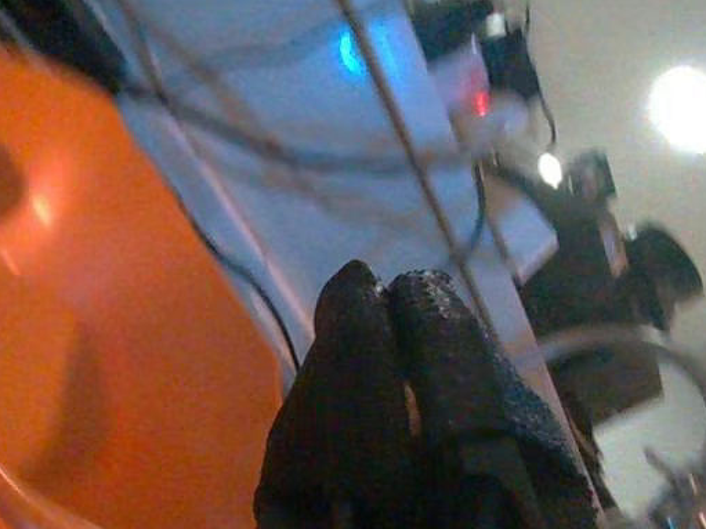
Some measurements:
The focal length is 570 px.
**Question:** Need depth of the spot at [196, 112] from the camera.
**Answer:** around 438mm

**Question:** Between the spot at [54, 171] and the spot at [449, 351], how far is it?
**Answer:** around 203mm

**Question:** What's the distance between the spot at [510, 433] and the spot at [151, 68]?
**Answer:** around 422mm

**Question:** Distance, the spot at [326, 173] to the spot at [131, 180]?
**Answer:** around 261mm

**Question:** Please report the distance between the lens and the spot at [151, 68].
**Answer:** around 411mm

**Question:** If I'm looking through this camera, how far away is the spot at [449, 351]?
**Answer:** around 70mm

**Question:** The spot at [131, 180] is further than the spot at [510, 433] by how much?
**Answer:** around 185mm

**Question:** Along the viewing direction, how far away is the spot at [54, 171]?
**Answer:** around 218mm

